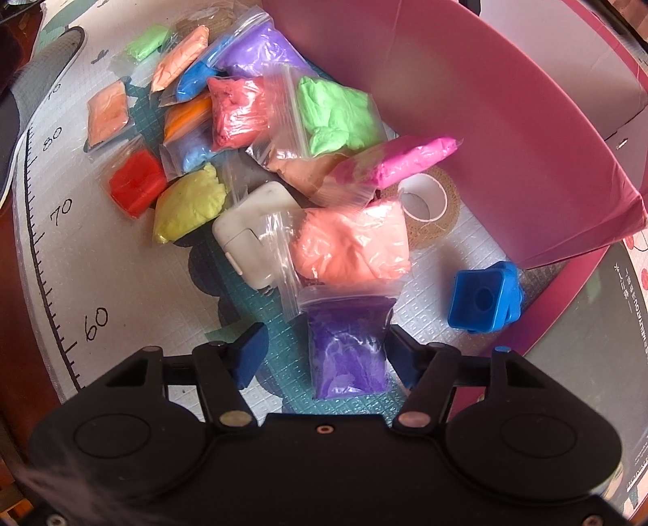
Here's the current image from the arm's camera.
1. Is the point at (554, 217) nearer than 0.073 m to the camera or not?
No.
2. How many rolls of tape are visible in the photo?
There is one roll of tape visible.
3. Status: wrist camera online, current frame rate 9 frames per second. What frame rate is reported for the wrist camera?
The reported frame rate is 9 frames per second.
4. Tell me the distance between the white charger located at (253, 234) and the tape roll located at (425, 198). Measure in m.
About 0.093 m.
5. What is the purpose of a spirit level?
A spirit level is used to check whether a surface is perfectly horizontal or vertical.
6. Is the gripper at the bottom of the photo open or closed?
It is open.
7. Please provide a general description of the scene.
A number of small clear bags holding soft, brightly coloured material are piled on a patterned mat with printed numbers along its edge. A white rounded object, a roll of tape and a blue plastic piece lie near them, beside a large pink curved surface. A black gripper is visible along the bottom of the view.
8. I want the one farther from the camera, the point at (424, 322) or the white charger located at (253, 234).
The point at (424, 322).
